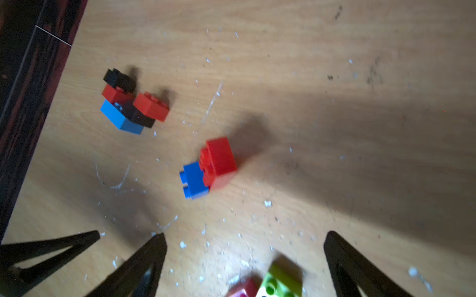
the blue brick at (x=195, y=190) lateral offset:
1.8 in left
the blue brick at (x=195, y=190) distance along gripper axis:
2.8 in
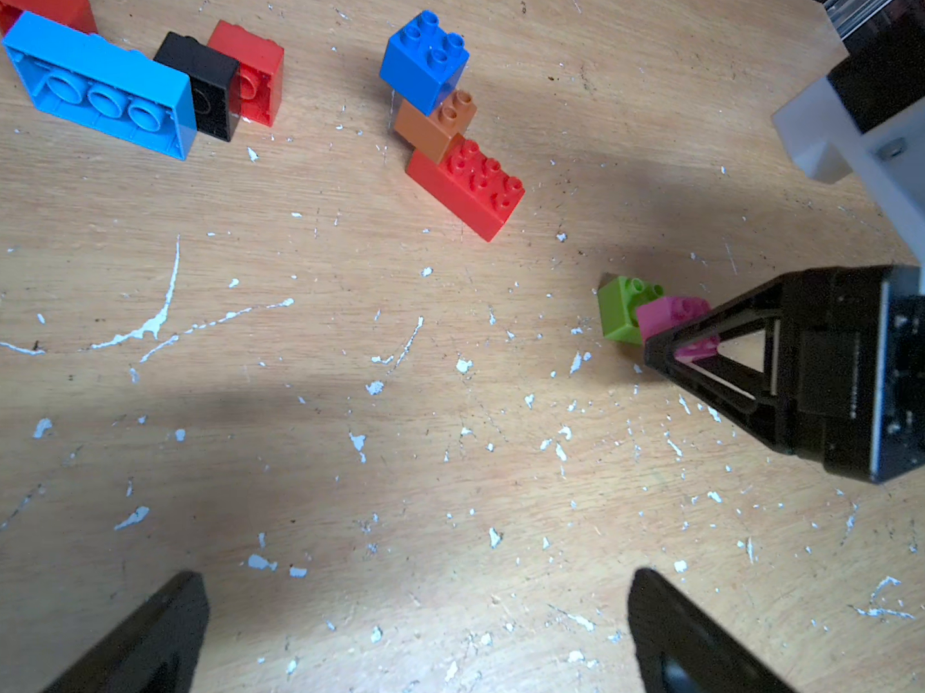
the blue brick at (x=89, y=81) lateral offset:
5.5 in left
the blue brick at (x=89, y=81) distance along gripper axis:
6.1 in
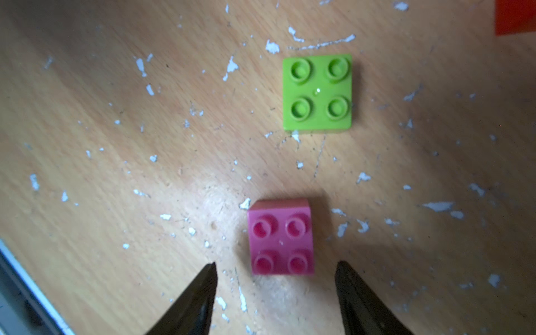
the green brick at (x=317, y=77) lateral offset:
0.8 in right
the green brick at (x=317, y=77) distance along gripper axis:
1.3 in
